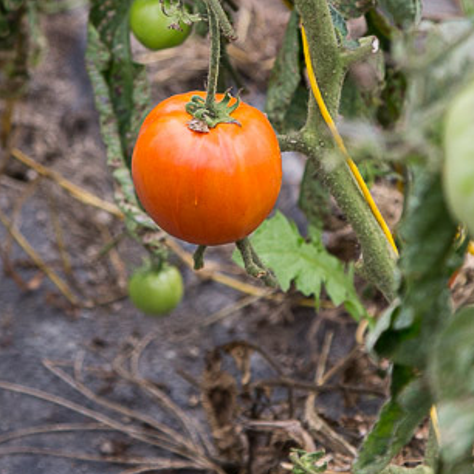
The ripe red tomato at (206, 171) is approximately seven centimetres in width.
